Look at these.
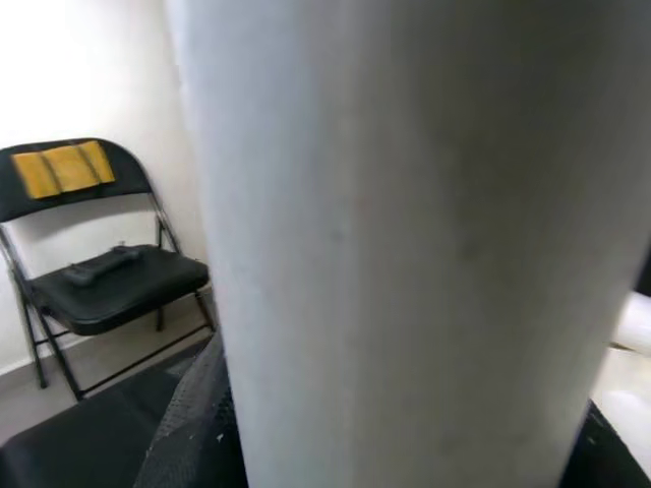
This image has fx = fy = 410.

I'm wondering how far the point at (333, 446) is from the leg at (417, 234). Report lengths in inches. I get 1.4 inches.
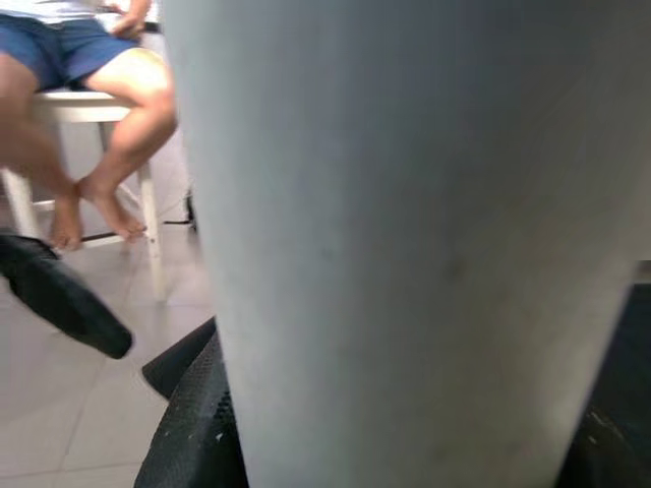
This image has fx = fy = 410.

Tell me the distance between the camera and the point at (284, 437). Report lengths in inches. Approximately 2.5 inches.
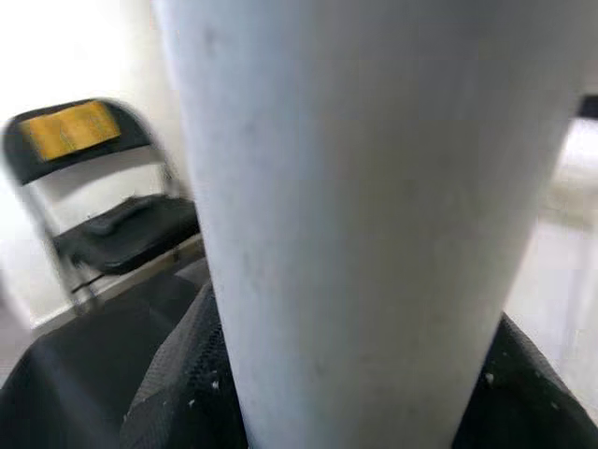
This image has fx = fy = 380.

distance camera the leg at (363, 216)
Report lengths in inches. The leg at (363, 216) sits about 2.0 inches away.
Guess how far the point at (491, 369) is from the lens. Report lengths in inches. Roughly 2.4 inches.
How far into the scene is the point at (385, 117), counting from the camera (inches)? 1.8 inches or so.
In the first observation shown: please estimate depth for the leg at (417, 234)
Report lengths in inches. Close to 2.0 inches.
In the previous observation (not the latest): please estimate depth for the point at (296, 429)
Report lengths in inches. 2.4 inches or so.
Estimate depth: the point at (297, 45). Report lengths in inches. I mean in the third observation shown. The camera is 1.7 inches from the point at (297, 45).
